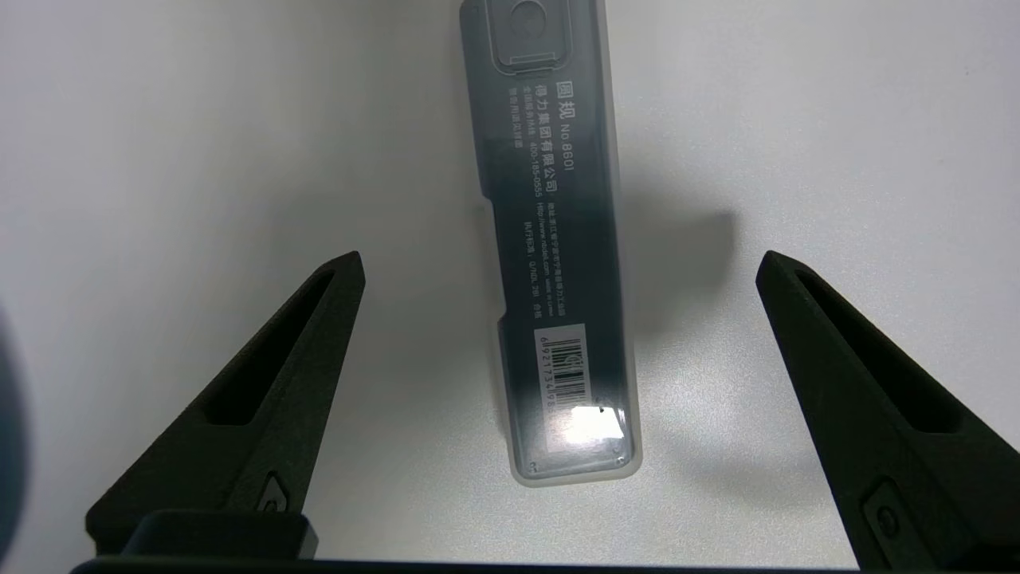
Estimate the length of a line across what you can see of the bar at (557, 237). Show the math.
True span ≈ 3.0 cm
Opposite edges: (495, 244), (616, 231)
Apparent span = √((616 − 495)² + (244 − 231)²) = 122 px
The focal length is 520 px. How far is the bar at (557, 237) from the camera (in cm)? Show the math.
Distance from the camera = focal length × true span / apparent span = 520 × 3.0 / 122 = 12.8 cm
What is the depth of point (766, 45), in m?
0.137
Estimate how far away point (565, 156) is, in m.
0.127
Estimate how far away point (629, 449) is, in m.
0.140
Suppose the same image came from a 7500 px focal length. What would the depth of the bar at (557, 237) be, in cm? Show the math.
Distance from the camera = focal length × true span / apparent span = 7500 × 3.0 / 122 = 184.4 cm
